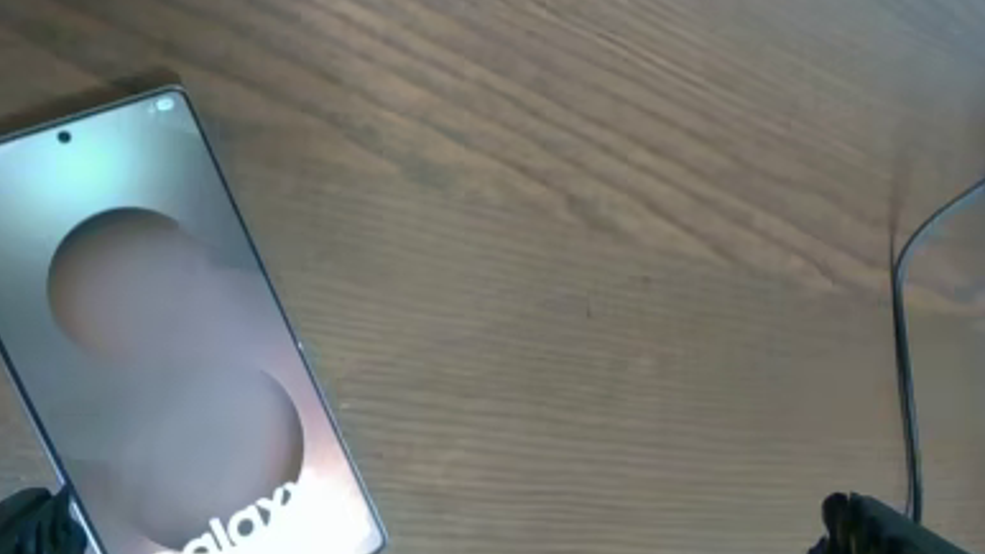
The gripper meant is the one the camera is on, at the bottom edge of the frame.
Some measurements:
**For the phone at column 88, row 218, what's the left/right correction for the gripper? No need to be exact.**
11 cm left

